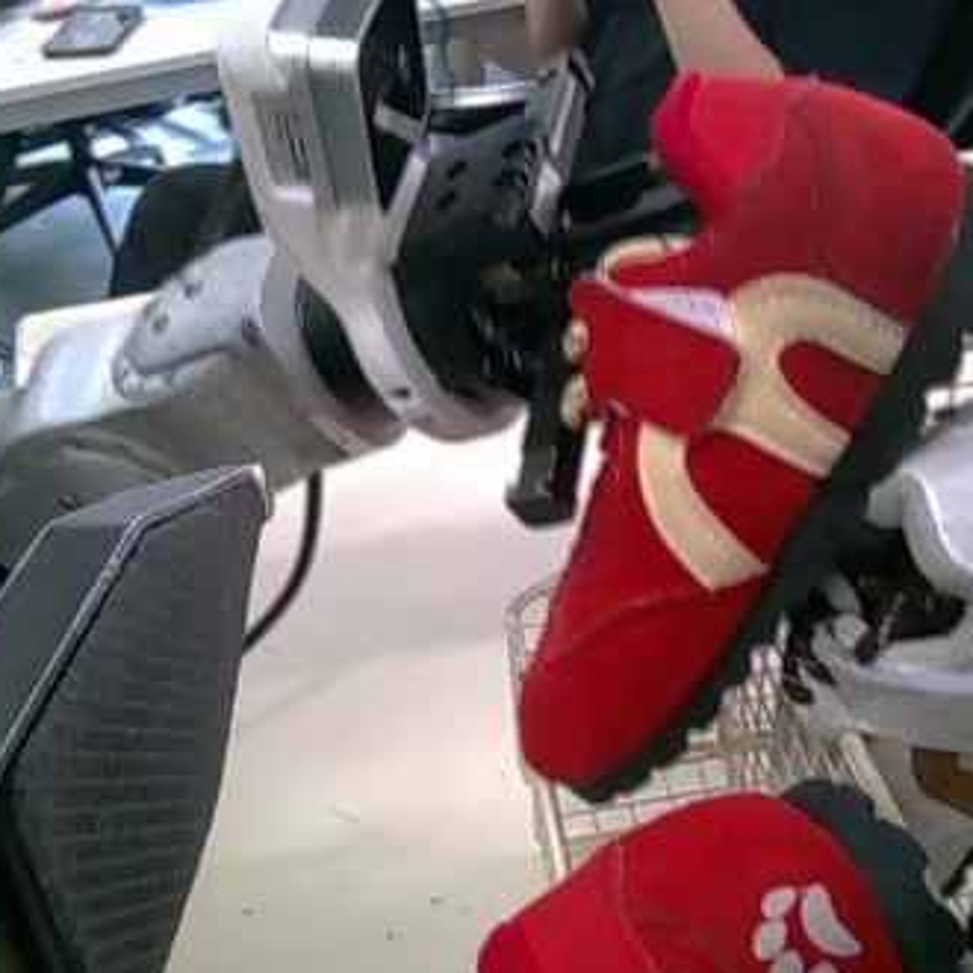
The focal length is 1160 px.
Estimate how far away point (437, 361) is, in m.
0.250
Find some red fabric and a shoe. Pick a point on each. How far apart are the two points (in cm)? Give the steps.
Red fabric: at (661, 912), depth ≈ 17.3 cm
Shoe: at (765, 358), depth ≈ 19.8 cm
Difference across the image ≈ 8.8 cm
Depth difference = 19.8 − 17.3 = 2.5 cm
Total distance = √(difference across the image² + depth difference²) = √(8.8² + 2.5²) = 9.1 cm
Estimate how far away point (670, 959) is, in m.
0.168
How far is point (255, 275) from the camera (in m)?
0.269
